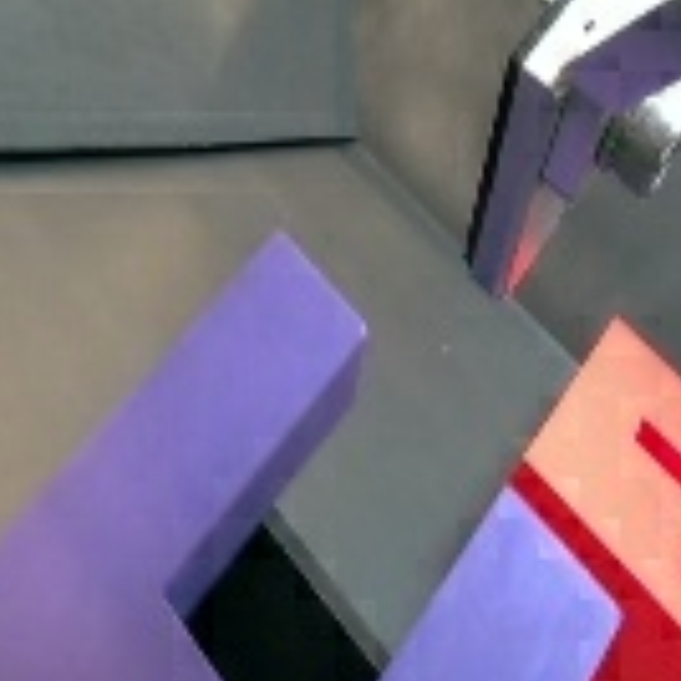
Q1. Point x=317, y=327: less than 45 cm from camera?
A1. Yes

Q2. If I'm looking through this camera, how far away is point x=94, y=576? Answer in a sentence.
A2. Relative to the camera, point x=94, y=576 sits at a depth of 16.1 cm.

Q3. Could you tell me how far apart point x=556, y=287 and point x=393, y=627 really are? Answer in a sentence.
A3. The distance of point x=556, y=287 from point x=393, y=627 is about 34.0 cm.

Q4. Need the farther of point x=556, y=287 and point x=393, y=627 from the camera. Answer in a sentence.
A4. Depth comparison of point x=556, y=287 and point x=393, y=627: the farther is point x=556, y=287.

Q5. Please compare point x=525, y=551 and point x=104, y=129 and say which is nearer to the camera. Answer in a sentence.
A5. Between point x=525, y=551 and point x=104, y=129, the one more in the foreground is point x=525, y=551.

